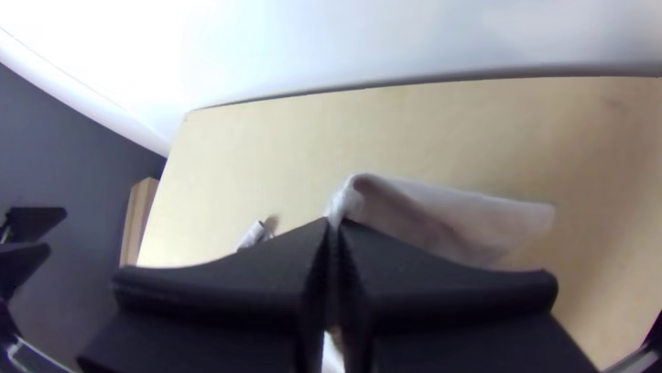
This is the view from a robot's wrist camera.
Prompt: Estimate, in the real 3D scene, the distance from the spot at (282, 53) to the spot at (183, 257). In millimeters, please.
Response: Approx. 433mm.

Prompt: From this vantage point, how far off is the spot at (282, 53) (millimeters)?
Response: Approx. 451mm.

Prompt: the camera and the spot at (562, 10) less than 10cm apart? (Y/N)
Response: N.

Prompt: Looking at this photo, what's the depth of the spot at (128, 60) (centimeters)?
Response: Approx. 56.1cm.

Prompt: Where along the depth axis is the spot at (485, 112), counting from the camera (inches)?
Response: Approx. 13.4in.

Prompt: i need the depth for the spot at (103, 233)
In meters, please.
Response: Approx. 1.369m.

